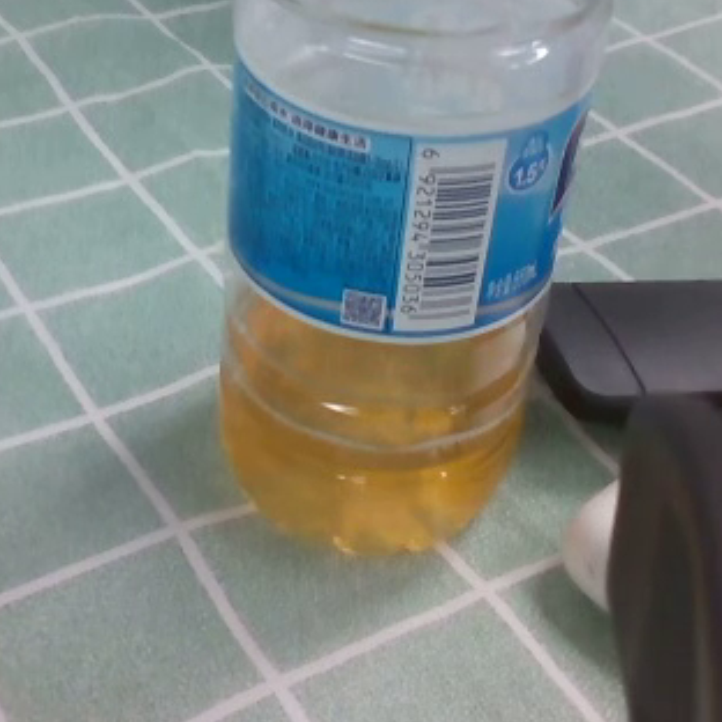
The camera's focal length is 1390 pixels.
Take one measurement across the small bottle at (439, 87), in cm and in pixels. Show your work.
Physical size ≈ 5.8 cm
Edges: (234, 76), (588, 95)
Size in the image = √((588 - 234)² + (95 - 76)²) = 355 px
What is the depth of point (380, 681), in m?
0.258
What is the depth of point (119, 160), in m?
0.390
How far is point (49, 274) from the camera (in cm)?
35.0
